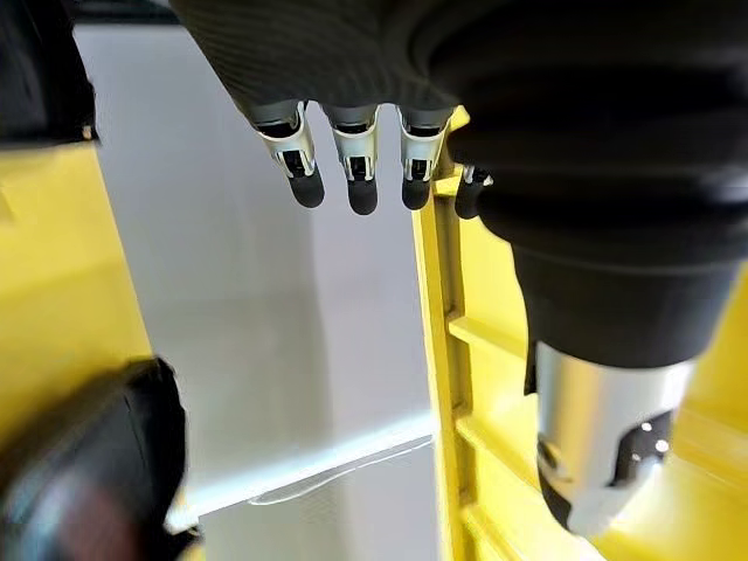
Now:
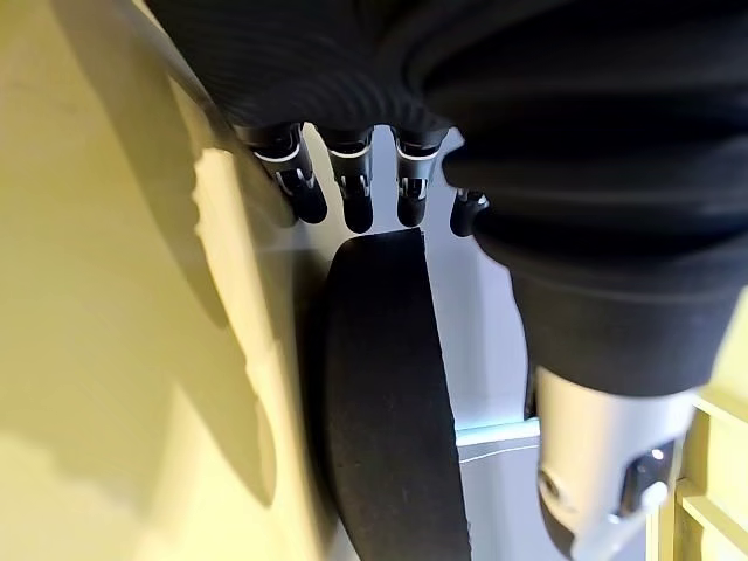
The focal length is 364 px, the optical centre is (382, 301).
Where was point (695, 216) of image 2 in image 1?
on the gripper
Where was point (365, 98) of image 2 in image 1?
on the gripper
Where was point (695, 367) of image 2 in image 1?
on the gripper
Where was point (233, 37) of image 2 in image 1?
on the gripper
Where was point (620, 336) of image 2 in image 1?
on the gripper
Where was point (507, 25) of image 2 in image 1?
on the gripper
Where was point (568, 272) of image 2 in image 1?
on the gripper
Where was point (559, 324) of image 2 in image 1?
on the gripper
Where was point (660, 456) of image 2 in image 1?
on the gripper
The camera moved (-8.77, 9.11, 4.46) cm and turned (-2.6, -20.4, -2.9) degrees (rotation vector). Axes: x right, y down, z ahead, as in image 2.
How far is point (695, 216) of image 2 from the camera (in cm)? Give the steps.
In image 1: it moves with the camera, so can't triangulate
Depth by eye ≈ 4.5 cm
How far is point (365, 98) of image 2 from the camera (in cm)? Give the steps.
In image 1: it moves with the camera, so can't triangulate
Depth by eye ≈ 7.3 cm
